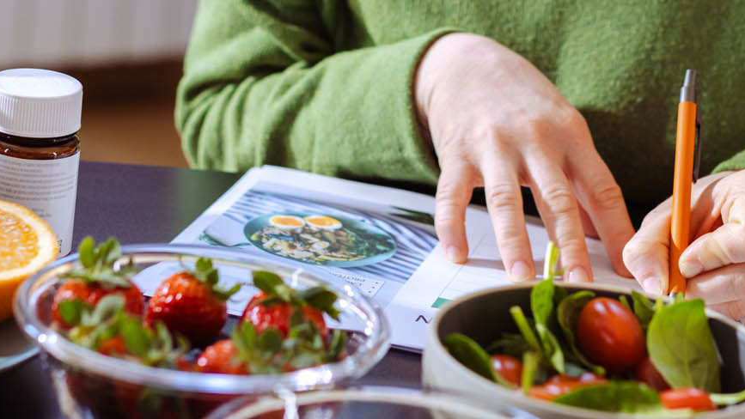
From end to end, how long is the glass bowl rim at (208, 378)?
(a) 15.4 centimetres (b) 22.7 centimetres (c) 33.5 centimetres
(a) 15.4 centimetres
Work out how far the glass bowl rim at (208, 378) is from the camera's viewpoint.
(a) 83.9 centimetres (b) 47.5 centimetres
(a) 83.9 centimetres
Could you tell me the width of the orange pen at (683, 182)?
0.8 centimetres
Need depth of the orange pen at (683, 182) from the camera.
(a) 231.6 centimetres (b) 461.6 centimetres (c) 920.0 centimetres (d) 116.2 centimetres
(d) 116.2 centimetres
